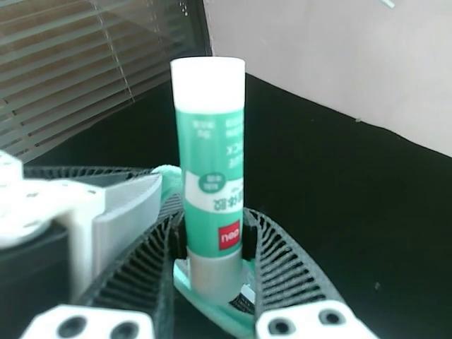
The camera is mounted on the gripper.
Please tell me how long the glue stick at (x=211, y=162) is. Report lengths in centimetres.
9.1 cm
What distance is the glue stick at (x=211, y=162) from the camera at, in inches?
4.1 in
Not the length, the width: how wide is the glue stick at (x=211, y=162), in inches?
0.9 in
